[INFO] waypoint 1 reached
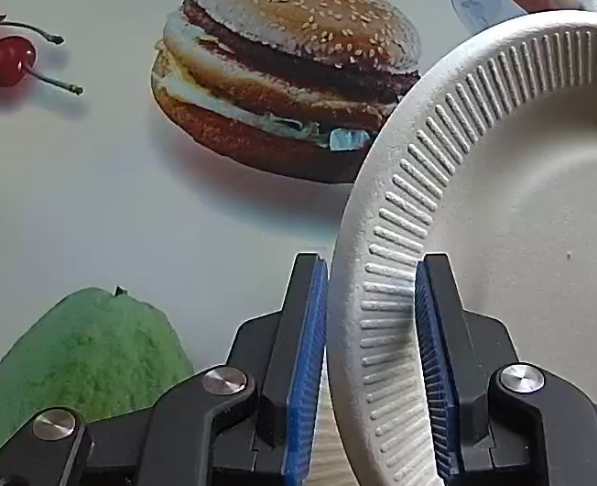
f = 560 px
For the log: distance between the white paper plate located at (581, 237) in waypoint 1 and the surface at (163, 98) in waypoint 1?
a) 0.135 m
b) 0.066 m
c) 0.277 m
a) 0.135 m
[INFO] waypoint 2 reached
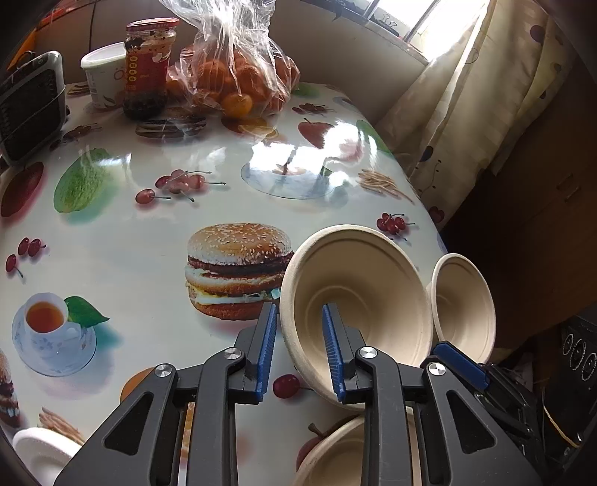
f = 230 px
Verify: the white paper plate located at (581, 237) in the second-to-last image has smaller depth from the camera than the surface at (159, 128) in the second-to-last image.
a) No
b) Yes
b) Yes
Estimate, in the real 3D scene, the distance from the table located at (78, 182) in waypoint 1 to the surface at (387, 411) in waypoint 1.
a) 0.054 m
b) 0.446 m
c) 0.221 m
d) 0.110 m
d) 0.110 m
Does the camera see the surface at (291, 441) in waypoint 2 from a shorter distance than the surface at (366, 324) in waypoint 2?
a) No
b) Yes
b) Yes
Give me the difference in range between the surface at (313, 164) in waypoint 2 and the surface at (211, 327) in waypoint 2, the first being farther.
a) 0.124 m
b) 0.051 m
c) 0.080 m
a) 0.124 m
